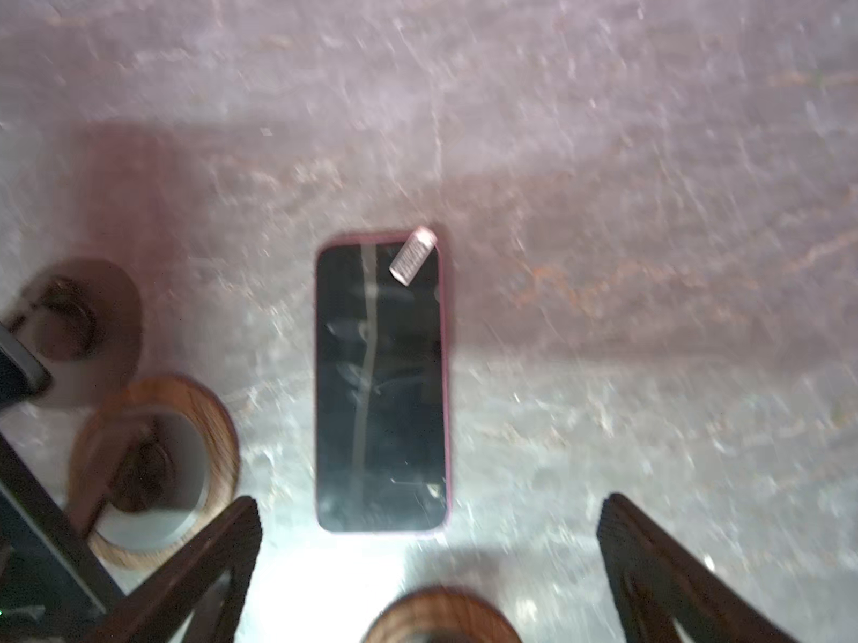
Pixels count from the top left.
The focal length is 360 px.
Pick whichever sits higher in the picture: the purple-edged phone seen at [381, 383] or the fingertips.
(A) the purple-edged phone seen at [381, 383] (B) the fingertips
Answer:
A
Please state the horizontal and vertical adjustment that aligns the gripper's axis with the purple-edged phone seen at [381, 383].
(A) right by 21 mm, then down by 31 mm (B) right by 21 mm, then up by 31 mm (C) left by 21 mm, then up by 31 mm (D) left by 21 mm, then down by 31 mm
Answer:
D
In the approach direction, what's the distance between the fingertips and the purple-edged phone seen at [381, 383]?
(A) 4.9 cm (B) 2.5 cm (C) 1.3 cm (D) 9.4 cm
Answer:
D
